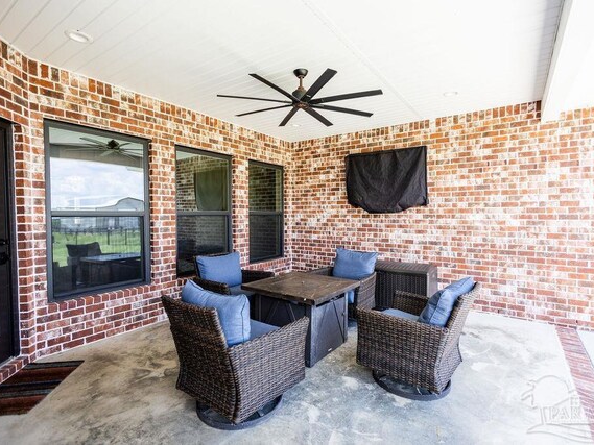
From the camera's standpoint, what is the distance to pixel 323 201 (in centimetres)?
591

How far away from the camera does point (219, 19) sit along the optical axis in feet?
7.97

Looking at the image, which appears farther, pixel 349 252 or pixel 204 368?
pixel 349 252

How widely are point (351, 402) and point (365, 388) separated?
0.79 ft

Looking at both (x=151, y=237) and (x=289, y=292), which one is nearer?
(x=289, y=292)

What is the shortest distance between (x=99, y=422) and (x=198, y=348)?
853 millimetres

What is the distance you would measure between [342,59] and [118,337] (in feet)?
12.2

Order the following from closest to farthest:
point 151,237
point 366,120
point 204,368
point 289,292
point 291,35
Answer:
point 204,368 < point 291,35 < point 289,292 < point 151,237 < point 366,120

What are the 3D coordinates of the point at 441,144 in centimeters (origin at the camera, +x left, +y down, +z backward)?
(-208, -113, -470)

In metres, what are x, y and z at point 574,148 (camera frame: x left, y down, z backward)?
(-3.30, -0.88, -3.84)

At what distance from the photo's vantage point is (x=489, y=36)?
258 centimetres

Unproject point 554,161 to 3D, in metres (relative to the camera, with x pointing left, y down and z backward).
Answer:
(-3.14, -0.75, -3.95)

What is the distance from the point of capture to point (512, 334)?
3.68 m

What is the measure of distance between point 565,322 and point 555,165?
1.91 meters

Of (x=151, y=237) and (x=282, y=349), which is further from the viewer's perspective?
(x=151, y=237)

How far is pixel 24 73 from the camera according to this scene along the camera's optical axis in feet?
9.96

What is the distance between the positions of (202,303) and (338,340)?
1715 millimetres

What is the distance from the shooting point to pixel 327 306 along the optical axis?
3.17 m

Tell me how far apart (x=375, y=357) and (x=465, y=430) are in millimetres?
761

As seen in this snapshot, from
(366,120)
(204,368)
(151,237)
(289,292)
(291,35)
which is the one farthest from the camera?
(366,120)

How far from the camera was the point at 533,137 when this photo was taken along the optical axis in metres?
4.06

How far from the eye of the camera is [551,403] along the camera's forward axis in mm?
2364

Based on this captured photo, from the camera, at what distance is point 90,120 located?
349cm
